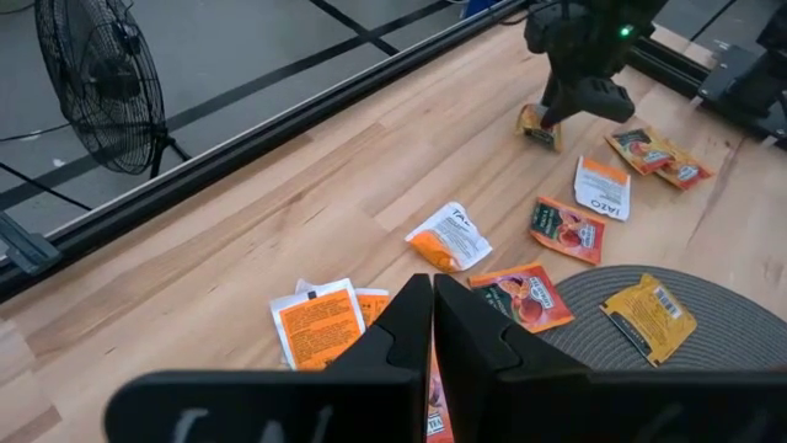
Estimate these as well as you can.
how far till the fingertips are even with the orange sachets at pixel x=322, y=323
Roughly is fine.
About 17 cm

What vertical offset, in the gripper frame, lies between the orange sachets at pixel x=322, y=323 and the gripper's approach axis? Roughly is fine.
12 cm down

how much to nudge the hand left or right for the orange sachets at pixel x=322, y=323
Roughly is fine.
7 cm left

